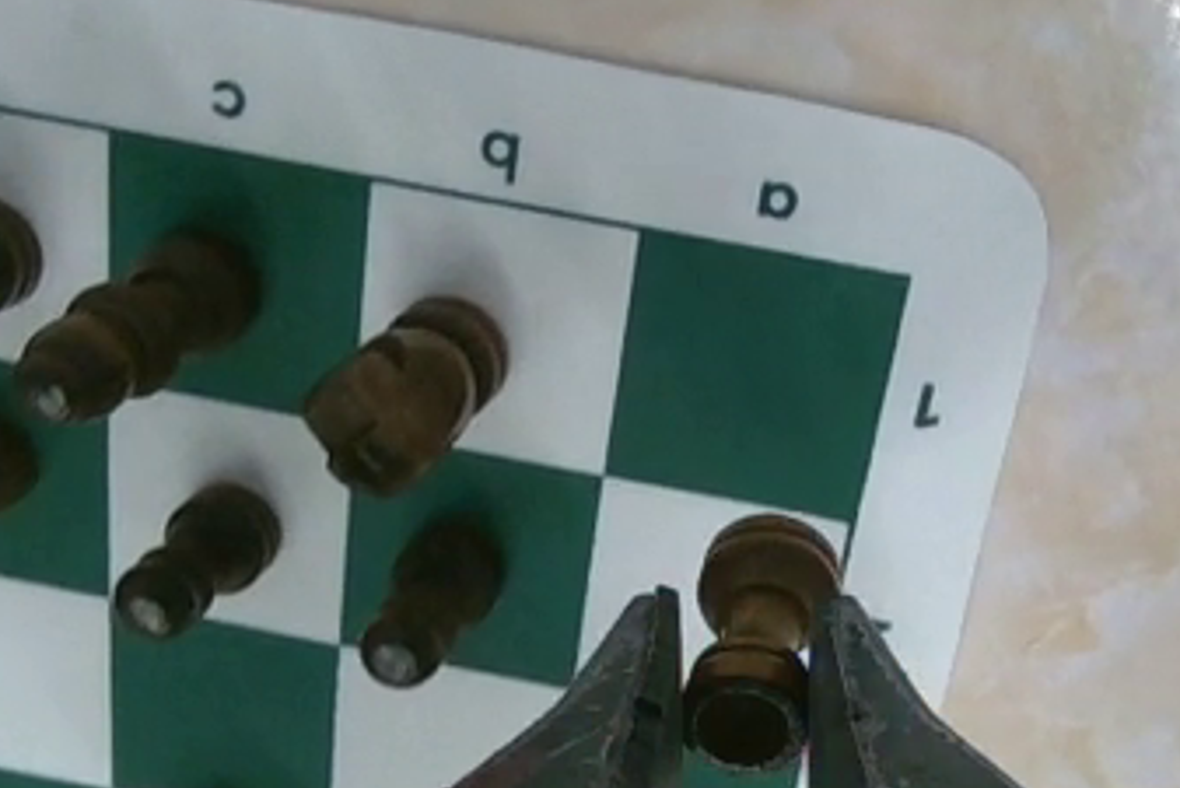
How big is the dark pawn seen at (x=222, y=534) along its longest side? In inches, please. approximately 1 inch
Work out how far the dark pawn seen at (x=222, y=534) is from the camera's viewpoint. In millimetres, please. approximately 197 millimetres
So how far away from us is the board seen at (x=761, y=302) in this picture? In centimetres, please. approximately 19 centimetres
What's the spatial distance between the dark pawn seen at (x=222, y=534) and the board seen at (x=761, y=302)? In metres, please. approximately 0.08 metres
